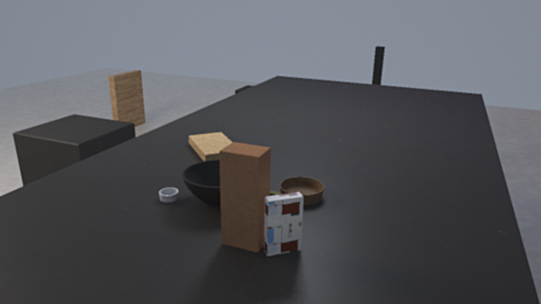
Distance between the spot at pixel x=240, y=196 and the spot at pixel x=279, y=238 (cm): 8.3 centimeters
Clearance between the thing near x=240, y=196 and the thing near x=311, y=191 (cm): 12.4 centimeters
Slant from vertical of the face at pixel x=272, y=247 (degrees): 0°
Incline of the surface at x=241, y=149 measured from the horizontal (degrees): 1°
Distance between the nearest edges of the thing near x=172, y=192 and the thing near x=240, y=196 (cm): 15.3 centimeters
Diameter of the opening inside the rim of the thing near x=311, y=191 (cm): 8.0 centimeters
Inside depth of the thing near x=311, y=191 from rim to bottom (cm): 1.8 centimeters
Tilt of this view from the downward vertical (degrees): 70°
